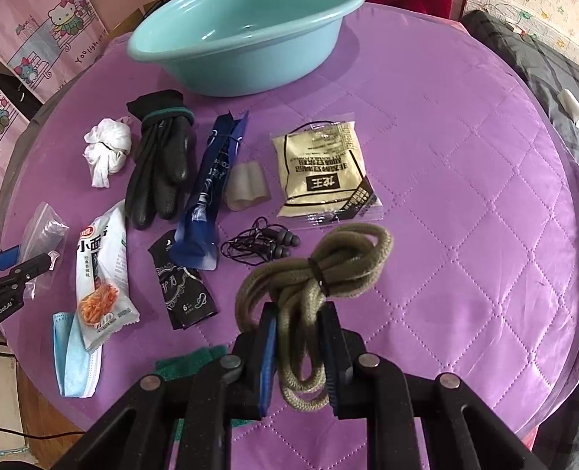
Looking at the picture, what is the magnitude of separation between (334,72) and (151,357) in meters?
0.339

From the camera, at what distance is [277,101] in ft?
0.839

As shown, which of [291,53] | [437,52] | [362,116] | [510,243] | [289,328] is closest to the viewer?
[289,328]

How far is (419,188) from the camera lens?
19.5 centimetres

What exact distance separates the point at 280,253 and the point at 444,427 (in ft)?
0.490

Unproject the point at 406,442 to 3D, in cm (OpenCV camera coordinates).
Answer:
(2.6, 4.7, 4.2)

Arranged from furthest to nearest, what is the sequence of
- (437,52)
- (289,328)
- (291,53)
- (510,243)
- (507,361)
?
(437,52) > (291,53) > (510,243) > (507,361) > (289,328)

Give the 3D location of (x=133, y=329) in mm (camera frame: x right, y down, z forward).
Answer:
(-137, 81, 193)

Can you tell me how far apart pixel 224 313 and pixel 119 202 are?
0.164 metres

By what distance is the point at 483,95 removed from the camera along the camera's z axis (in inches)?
8.62

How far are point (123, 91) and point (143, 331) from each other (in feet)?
1.165

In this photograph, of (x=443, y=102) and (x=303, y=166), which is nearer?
(x=303, y=166)

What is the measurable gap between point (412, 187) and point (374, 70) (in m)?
0.163

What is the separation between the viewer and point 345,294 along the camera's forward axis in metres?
0.111

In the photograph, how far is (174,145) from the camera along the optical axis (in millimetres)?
212

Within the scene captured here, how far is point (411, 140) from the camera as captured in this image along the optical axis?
0.697 feet

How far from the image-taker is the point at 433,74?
240 millimetres

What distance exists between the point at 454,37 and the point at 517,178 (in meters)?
0.271

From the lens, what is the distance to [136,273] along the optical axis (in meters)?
0.211

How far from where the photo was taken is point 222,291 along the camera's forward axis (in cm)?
19.4

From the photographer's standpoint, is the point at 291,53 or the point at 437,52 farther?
the point at 437,52

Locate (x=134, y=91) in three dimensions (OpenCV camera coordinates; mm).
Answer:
(-232, -213, 304)
